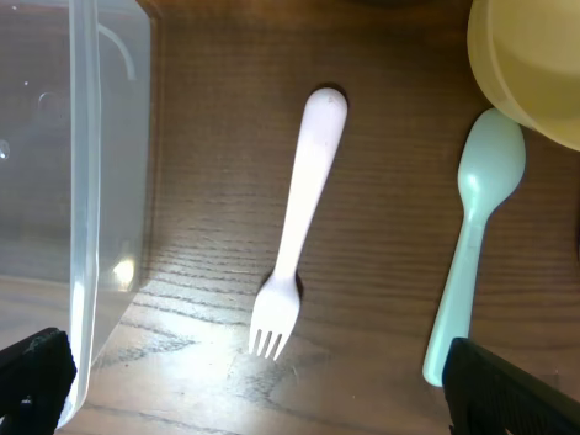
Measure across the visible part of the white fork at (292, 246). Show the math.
True size ≈ 15.9 cm
Opposite edges: (264, 357), (332, 88)
Apparent size = √((332 - 264)² + (357 - 88)²) = 277 px
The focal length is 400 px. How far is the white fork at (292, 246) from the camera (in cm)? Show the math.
Distance from the camera = focal length · true size / apparent size = 400 · 15.9 / 277 = 23.0 cm
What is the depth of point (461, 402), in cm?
8.7
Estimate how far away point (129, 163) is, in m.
0.223
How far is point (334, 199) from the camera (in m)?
0.220
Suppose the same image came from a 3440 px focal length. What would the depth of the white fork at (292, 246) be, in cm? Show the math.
Distance from the camera = focal length · true size / apparent size = 3440 · 15.9 / 277 = 197.5 cm
